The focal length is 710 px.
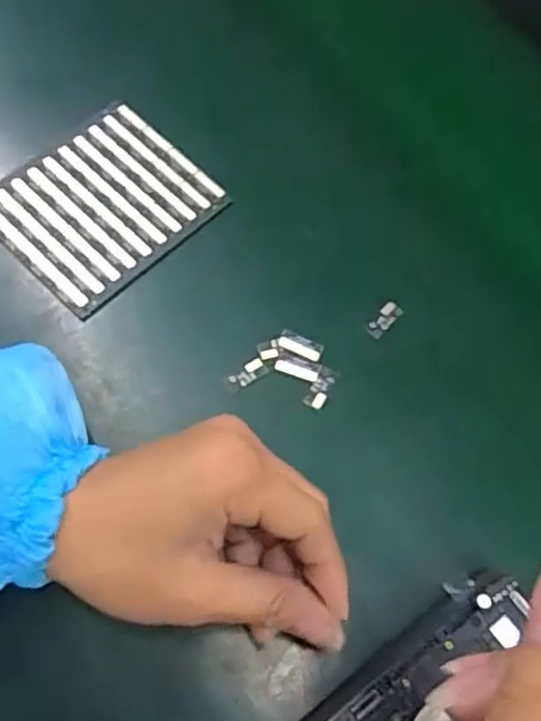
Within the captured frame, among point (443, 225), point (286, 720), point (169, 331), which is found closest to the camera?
point (286, 720)

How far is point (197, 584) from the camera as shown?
0.241 metres

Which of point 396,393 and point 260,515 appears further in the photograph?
point 396,393

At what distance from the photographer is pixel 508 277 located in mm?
447

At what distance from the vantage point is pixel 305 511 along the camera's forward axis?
24.7cm

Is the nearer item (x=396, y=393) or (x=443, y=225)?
(x=396, y=393)

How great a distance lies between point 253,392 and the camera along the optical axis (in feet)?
1.066

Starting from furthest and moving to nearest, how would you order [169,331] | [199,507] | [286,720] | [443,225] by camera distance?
[443,225] > [169,331] > [286,720] > [199,507]

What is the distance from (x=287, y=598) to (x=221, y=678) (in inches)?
2.30

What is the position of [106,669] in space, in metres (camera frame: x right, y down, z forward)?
(-0.066, 0.124, 0.281)

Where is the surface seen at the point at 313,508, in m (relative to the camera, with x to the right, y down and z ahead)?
(0.015, 0.052, 0.250)

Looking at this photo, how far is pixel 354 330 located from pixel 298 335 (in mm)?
28

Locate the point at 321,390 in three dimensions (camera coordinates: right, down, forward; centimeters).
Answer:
(2.3, 1.4, 32.7)

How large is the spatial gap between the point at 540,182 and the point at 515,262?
54mm

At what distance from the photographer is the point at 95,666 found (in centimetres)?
28.2

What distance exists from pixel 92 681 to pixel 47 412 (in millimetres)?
110

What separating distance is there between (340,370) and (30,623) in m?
0.172

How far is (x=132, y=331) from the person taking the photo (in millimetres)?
334

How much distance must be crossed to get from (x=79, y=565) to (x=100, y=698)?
0.074 meters

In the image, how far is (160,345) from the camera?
0.332 m

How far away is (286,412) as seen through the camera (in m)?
0.323

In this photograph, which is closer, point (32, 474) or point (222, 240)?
point (32, 474)

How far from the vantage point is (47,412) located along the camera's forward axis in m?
0.265
